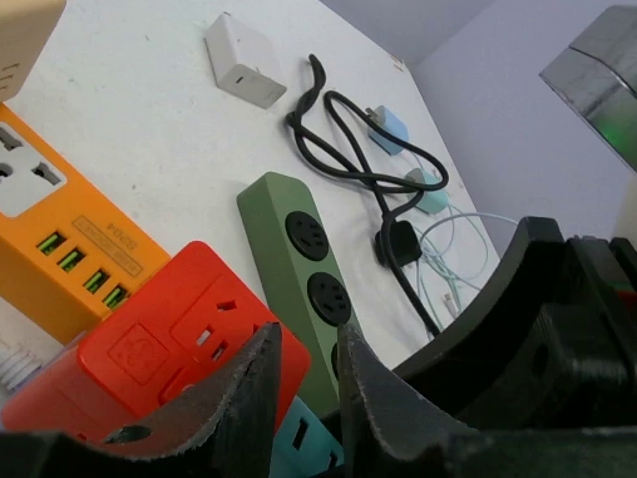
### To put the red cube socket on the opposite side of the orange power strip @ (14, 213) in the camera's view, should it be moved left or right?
left

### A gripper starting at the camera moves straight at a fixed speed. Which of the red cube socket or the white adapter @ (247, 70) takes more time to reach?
the white adapter

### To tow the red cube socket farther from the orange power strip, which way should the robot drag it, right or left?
right

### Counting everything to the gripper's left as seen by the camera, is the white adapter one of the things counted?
yes

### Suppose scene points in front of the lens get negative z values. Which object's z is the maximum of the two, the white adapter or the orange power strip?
the orange power strip

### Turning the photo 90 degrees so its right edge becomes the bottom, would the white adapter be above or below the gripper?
above

